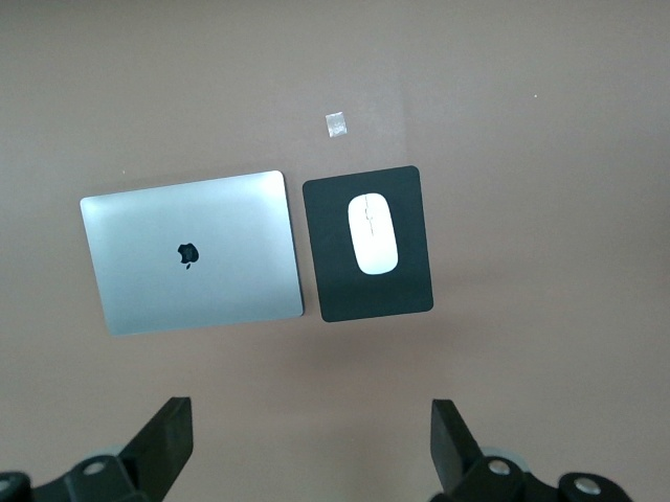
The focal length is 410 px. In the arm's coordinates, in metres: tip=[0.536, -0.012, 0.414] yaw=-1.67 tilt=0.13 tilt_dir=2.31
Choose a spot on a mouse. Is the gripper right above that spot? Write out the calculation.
Mouse: at (373, 233)
Going straight down, the gripper lands at: (356, 245)
Offset right in the image ≈ 0.024 m
Offset up in the image ≈ 0.015 m
Image right, in the arm's axes = (cos(yaw), sin(yaw)) = (cos(-1.67), sin(-1.67)) = (-0.099, -0.995)
Image up, in the arm's axes = (-sin(yaw), cos(yaw)) = (0.995, -0.099)
Move = offset right * image right + offset up * image up = 0.024 * (-0.099, -0.995) + 0.015 * (0.995, -0.099) = (0.013, -0.025) m
Goal = tip + move = (0.536, -0.012) + (0.013, -0.025) = (0.549, -0.037) m
Length of the move = sqrt(0.013^2 + (-0.025)^2) = 0.028 m
Lined up (within 0.02 m)? 0.028 >= 0.02, so no
